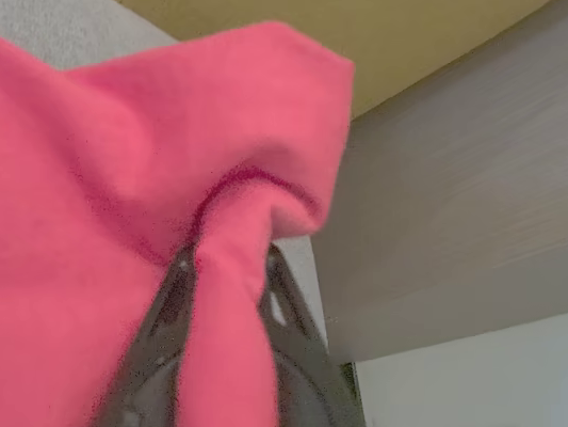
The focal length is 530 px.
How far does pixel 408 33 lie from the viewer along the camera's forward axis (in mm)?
433

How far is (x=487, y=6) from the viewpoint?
16.80 inches

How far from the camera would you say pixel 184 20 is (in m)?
0.39

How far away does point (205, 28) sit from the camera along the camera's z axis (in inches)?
15.38
